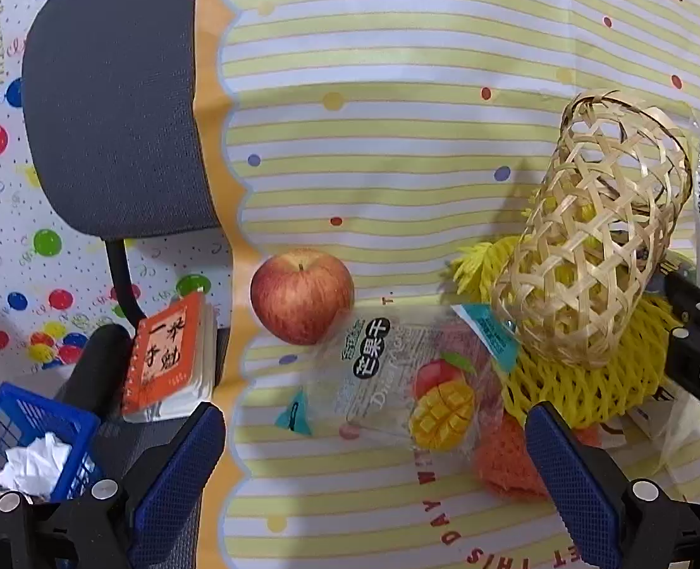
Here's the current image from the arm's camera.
How far is the spot at pixel 511,205 from where the picture was taken? Answer in a sentence.
The estimated depth of the spot at pixel 511,205 from the camera is 310mm.
Measure the yellow-striped plastic sheet near 433,28 to the grey office chair near 117,123, straight line. Answer in a sentence.
In the real scene, the yellow-striped plastic sheet near 433,28 and the grey office chair near 117,123 are separated by 245mm, point to point.
Tell me how far into the scene the red apple near 301,295 sits, measured from the camera. Answer in a sentence.
The photo places the red apple near 301,295 at a depth of 272mm.
Check whether the distance from the camera to the yellow-striped plastic sheet near 433,28 exceeds 500mm. True or false?
false
